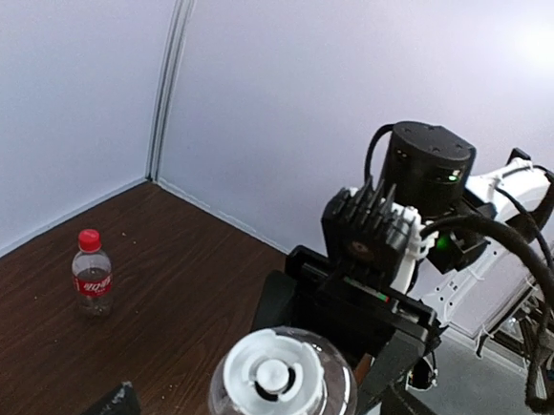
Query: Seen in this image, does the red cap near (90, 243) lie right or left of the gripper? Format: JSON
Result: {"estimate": "left"}
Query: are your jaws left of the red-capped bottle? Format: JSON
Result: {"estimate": false}
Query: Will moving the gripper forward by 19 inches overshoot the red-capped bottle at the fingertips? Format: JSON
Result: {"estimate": true}
